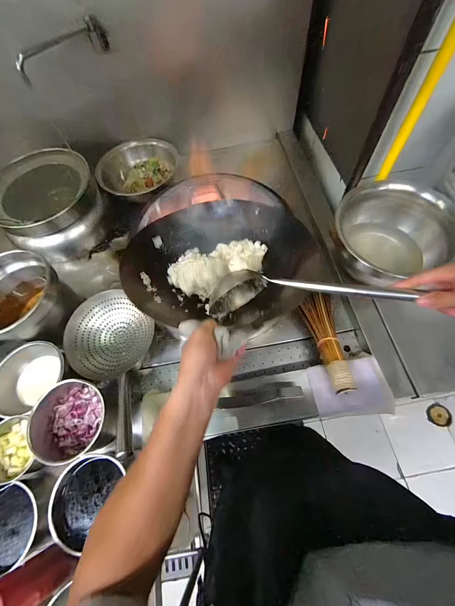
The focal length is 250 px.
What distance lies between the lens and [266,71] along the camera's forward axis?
3.109 feet

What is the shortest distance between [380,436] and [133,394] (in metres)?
1.291

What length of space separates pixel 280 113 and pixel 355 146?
43.2cm

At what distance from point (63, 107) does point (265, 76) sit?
71.5 cm

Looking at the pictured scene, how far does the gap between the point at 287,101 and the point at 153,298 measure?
0.983 metres

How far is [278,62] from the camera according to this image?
0.926m

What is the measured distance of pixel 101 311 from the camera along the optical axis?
0.730 metres

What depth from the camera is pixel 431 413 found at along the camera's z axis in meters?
1.346

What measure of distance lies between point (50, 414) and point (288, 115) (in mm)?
1297

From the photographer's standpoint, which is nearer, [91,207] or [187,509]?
[91,207]

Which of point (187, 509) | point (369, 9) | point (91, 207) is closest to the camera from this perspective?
point (369, 9)

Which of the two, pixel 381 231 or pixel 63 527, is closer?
pixel 63 527

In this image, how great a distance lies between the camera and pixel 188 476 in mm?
309

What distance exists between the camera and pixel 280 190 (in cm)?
96.2

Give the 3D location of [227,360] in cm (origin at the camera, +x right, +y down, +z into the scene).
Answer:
(0.0, 8.6, 37.5)

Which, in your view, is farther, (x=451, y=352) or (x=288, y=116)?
(x=288, y=116)

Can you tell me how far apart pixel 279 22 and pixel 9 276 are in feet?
3.788

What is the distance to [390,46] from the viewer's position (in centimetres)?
57.5

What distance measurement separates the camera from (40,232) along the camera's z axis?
0.835 meters

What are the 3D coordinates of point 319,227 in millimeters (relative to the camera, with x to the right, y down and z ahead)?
(299, -245, 827)

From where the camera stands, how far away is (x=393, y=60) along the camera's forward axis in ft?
1.897

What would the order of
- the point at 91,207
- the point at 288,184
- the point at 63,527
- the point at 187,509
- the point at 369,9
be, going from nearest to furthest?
the point at 63,527 < the point at 369,9 < the point at 91,207 < the point at 288,184 < the point at 187,509

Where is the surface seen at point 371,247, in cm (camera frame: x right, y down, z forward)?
(43.5, -16.8, 76.8)
